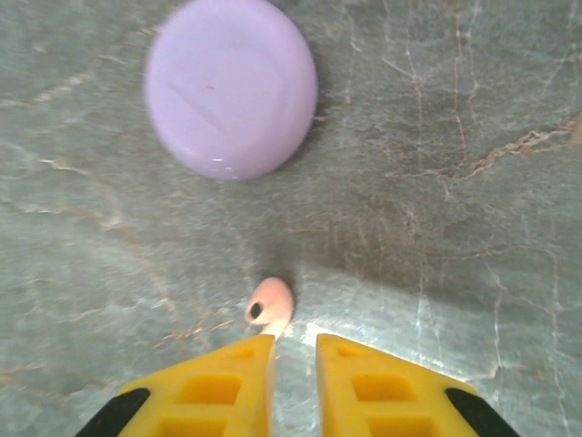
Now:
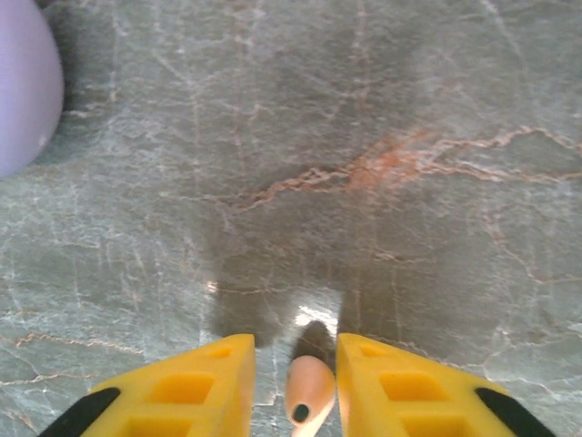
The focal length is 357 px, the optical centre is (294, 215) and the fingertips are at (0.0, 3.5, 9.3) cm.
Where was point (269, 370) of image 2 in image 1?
[490, 337]
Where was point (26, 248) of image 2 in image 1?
[264, 238]
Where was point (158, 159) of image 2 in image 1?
[385, 145]
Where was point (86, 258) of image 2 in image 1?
[315, 241]
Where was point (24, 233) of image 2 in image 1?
[263, 226]
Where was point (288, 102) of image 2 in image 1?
[506, 77]
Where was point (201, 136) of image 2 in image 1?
[424, 119]
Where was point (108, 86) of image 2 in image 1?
[344, 92]
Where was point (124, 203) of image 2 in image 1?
[352, 188]
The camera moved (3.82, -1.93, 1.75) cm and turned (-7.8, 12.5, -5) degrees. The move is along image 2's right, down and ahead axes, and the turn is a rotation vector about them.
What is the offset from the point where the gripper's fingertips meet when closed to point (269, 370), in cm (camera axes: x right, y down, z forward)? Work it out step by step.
In image 1: (490, 337)
Lens distortion: small
Without the rotation = (490, 337) rotated by (7.8, -12.5, 5) degrees = (385, 288)
Shift in x = 385 - 269 = 116 px
Pixels from centre = 385 - 294 = 91 px
Depth = (focal length * move right - pixels from centre * move ahead) / shift = (357 * 3.82 - 91 * 1.75) / 116 = (1363.74 - 159.25) / 116 = 1204.49 / 116 = 10.4 cm
Right of the camera = (x - centre x) * depth / focal length = (269 - 294) * 10.4 / 357 = -0.7 cm
Down from the camera = (y - centre y) * depth / focal length = (370 - 215) * 10.4 / 357 = 4.5 cm
Offset = (right, down, depth) - fingertips = (-0.7, 4.5, 10.4) - (0.0, 3.5, 9.3) = (-0.7, 1.0, 1.1) cm
If I closed now, would that point be between the fingertips? maybe
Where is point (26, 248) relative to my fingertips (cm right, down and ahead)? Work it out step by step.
In image 1: (264, 238)
Lens distortion: small
Without the rotation = (264, 238) rotated by (7.8, -12.5, 5) degrees = (183, 183)
Shift in x = 183 - 26 = 157 px
Pixels from centre = 183 - 294 = -111 px
Depth = (focal length * move right - pixels from centre * move ahead) / shift = (357 * 3.82 - (-111) * 1.75) / 157 = (1363.74 - (-194.25)) / 157 = 1557.99 / 157 = 9.9 cm
Right of the camera = (x - centre x) * depth / focal length = (26 - 294) * 9.9 / 357 = -7.4 cm
Down from the camera = (y - centre y) * depth / focal length = (248 - 215) * 9.9 / 357 = 0.9 cm
Offset = (right, down, depth) - fingertips = (-7.4, 0.9, 9.9) - (0.0, 3.5, 9.3) = (-7.4, -2.6, 0.6) cm
If I closed now, would that point be between the fingertips? no
